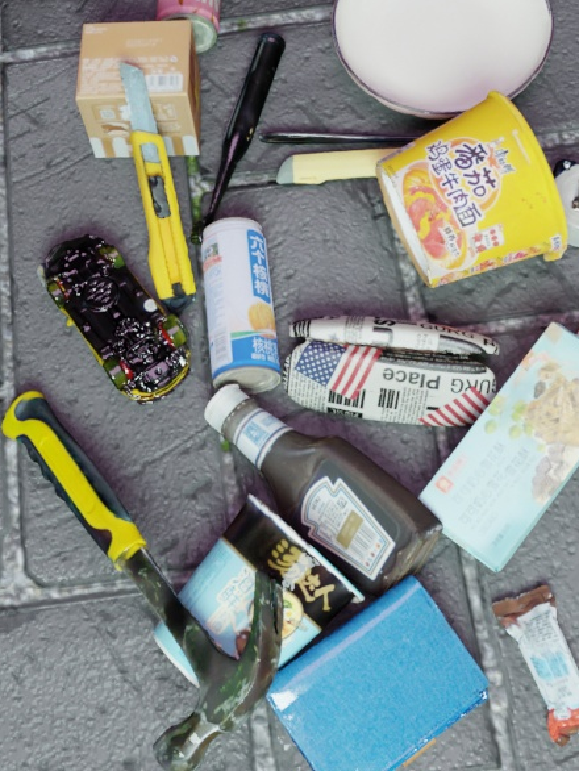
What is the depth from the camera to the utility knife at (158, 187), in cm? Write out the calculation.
Edges: (128, 63), (179, 309)
Actual span parallel to the image plane ~ 20.2 cm
Span in the image = sqrt((179 - 128)**2 + (309 - 63)**2) = 251 px
Focal length ~ 1210 px
Distance from the camera = focal length * actual span / span in the image = 1210 * 20.2 / 251 = 97.4 cm
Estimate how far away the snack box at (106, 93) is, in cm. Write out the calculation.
Edges: (129, 22), (129, 157)
Actual span parallel to the image plane ~ 11.5 cm
Span in the image = 157 - 22 = 135 px
Distance from the camera = focal length * actual span / span in the image = 1210 * 11.5 / 135 = 103.1 cm
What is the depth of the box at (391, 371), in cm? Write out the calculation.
Edges: (286, 359), (497, 382)
Actual span parallel to the image plane ~ 16.3 cm
Span in the image = sqrt((497 - 286)**2 + (382 - 359)**2) = 212 px
Distance from the camera = focal length * actual span / span in the image = 1210 * 16.3 / 212 = 93.0 cm
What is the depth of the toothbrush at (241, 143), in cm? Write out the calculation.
Edges: (269, 31), (200, 233)
Actual span parallel to the image plane ~ 18.5 cm
Span in the image = sqrt((269 - 200)**2 + (233 - 31)**2) = 213 px
Distance from the camera = focal length * actual span / span in the image = 1210 * 18.5 / 213 = 105.1 cm
